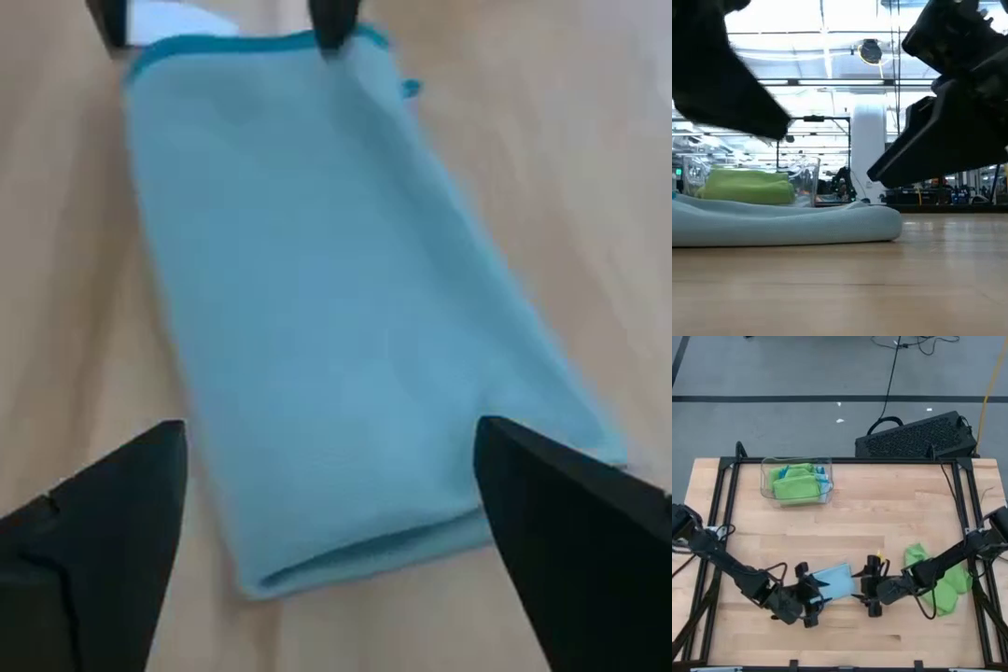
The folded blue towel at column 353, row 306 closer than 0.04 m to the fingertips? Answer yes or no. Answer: no
